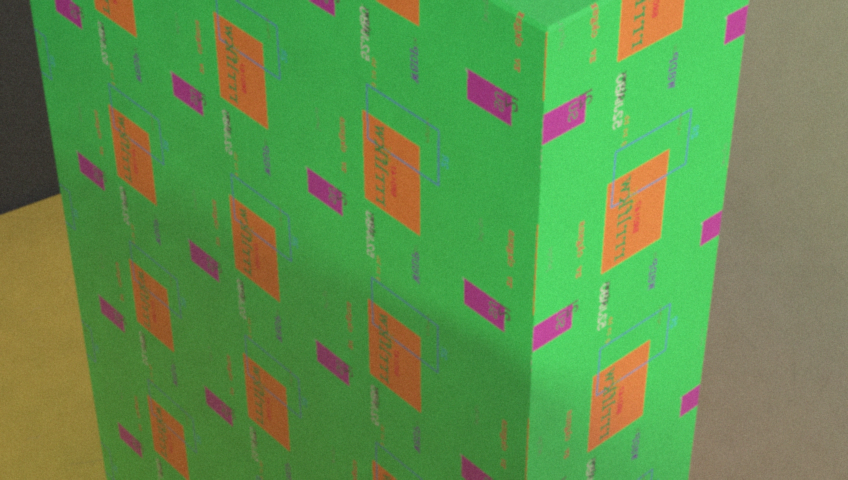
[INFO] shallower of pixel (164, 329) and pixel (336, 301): pixel (336, 301)
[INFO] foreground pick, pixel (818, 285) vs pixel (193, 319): pixel (193, 319)
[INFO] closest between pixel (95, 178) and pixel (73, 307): pixel (95, 178)
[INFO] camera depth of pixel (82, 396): 66.1 cm
